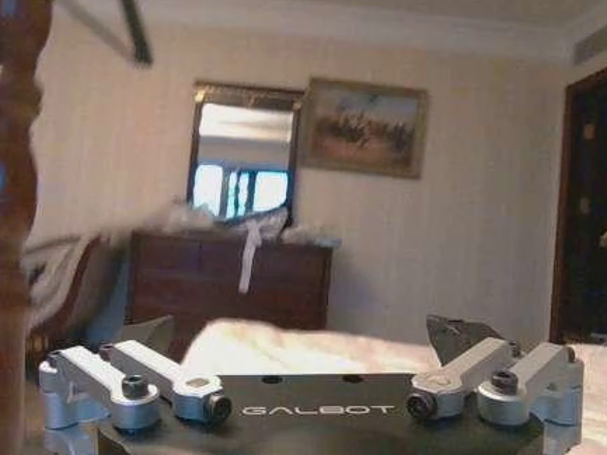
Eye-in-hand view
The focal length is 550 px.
depth excess of the surface at (79, 230) over the surface at (28, 387): 80 centimeters
the surface at (271, 161) distance from lens: 368 centimeters
the surface at (400, 353) camera depth: 162 centimeters
3D dist the surface at (393, 144) to the surface at (279, 262): 121 centimeters
distance between the surface at (184, 276) and the surface at (400, 353): 184 centimeters
the surface at (279, 262) distance from lens: 323 centimeters
